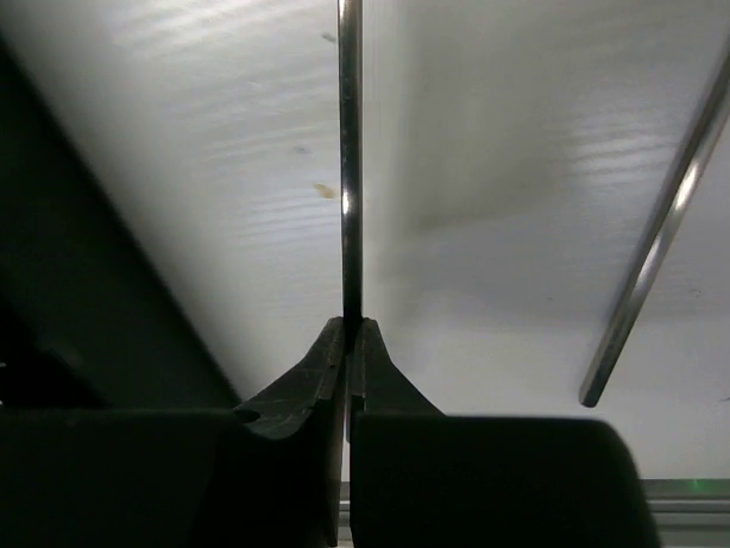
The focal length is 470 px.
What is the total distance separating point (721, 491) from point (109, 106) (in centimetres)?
30.8

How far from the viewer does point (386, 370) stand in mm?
99

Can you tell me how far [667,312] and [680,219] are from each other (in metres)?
0.039

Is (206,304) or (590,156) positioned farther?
(206,304)

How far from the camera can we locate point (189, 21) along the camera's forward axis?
0.426ft

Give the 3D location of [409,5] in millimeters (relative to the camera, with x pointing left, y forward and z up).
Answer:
(-12, 119, 70)

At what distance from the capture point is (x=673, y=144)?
0.424 ft

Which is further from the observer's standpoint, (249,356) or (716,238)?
(249,356)

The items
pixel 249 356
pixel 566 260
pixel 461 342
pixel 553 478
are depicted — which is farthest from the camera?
pixel 249 356

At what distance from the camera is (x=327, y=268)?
175mm

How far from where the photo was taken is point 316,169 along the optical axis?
0.497ft

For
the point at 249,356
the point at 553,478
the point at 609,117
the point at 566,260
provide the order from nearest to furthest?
the point at 553,478 < the point at 609,117 < the point at 566,260 < the point at 249,356

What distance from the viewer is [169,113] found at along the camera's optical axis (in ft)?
0.484

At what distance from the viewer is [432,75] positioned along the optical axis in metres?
0.129

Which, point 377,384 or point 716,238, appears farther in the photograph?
point 716,238

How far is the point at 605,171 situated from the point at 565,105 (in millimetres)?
25

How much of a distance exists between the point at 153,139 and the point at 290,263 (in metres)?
0.063

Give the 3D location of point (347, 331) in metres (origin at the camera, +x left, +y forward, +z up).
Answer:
(0.005, 0.131, -0.016)

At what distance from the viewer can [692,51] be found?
0.378 ft

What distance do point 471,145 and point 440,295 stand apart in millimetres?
59

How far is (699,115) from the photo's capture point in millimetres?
124

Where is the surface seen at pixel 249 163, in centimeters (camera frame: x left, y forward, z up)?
(3.8, 15.4, 3.7)

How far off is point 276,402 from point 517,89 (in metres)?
0.104
